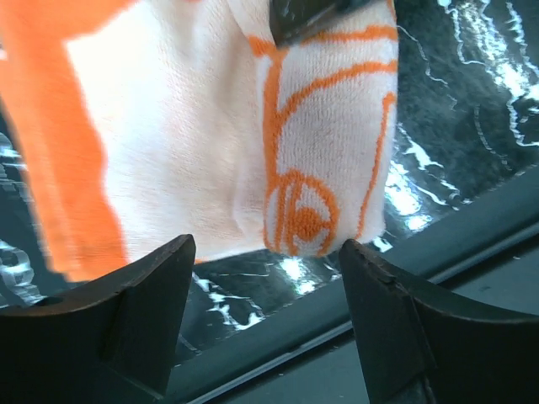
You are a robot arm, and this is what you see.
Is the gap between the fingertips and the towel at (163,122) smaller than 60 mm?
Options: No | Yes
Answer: No
